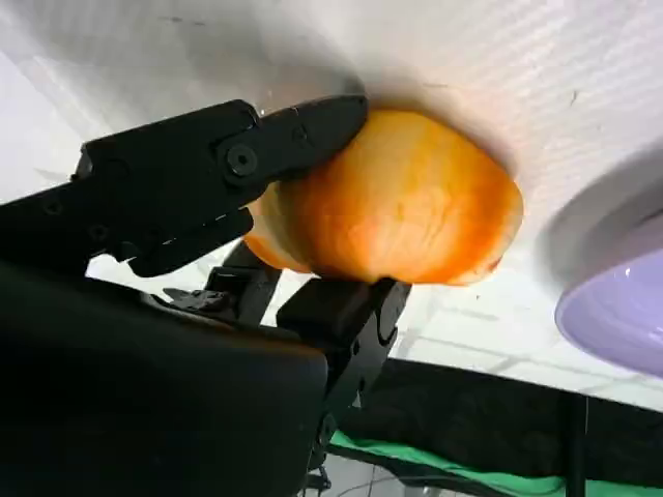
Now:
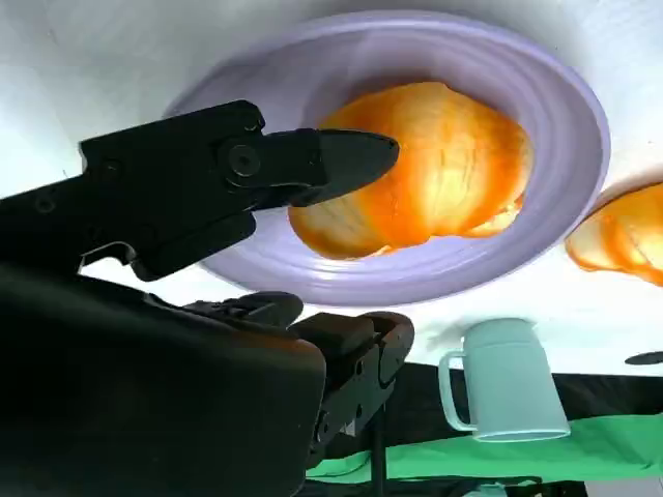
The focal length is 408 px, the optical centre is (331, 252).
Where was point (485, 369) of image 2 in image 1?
out of view
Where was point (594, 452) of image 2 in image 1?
out of view
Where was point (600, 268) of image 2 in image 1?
out of view
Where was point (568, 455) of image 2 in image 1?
out of view
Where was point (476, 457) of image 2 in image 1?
out of view
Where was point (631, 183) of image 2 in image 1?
out of view
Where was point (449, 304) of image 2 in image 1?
out of view
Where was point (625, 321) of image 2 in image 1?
out of view
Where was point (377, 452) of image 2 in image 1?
[575, 484]
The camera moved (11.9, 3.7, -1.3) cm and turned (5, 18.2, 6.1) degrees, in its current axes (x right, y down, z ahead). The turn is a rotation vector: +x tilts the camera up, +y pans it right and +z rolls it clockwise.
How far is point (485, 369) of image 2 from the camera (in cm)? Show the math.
Match in image 1: out of view, so can't triangulate
Depth: about 35.0 cm
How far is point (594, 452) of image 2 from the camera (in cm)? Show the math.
Match in image 1: out of view, so can't triangulate
Depth: about 73.1 cm
